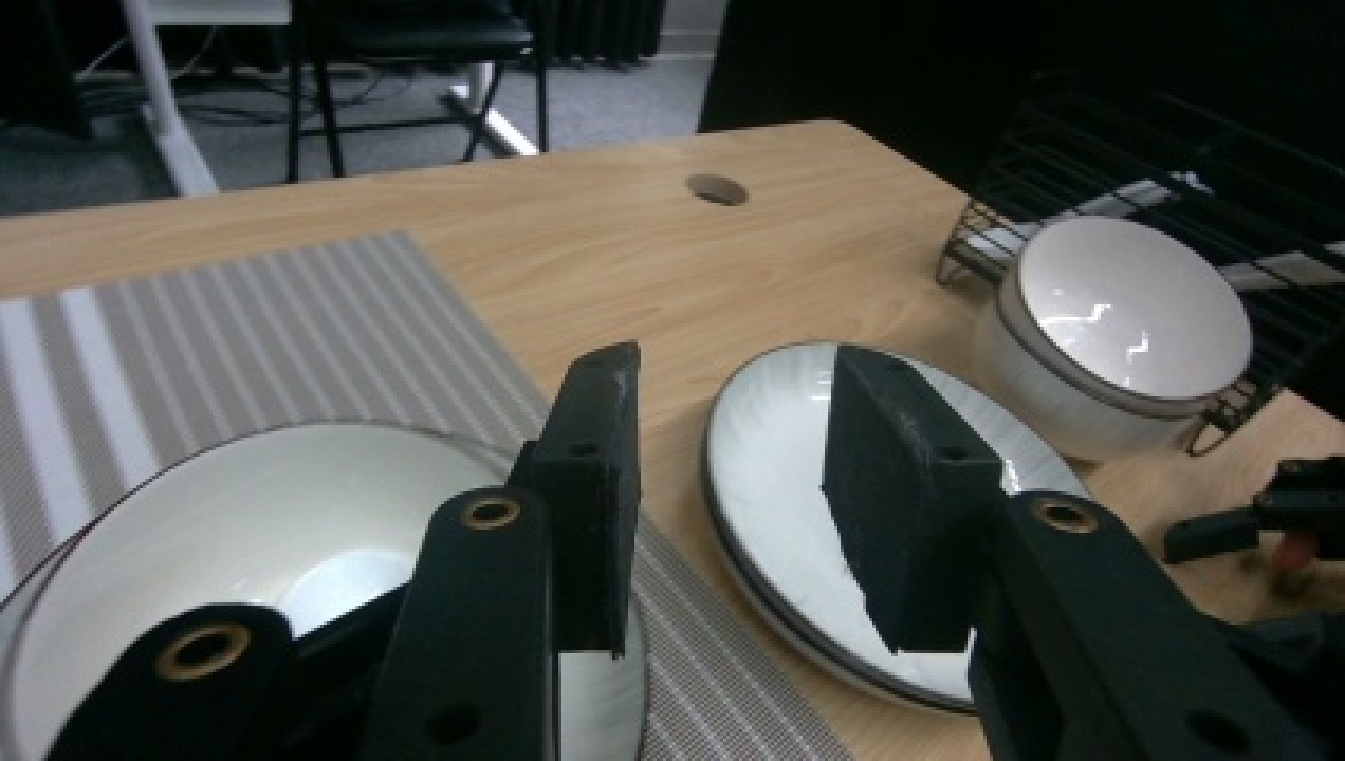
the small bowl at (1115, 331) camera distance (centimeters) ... 33.6
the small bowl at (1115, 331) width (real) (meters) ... 0.106
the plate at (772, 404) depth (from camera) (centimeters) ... 32.6
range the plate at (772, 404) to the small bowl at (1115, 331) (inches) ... 6.8
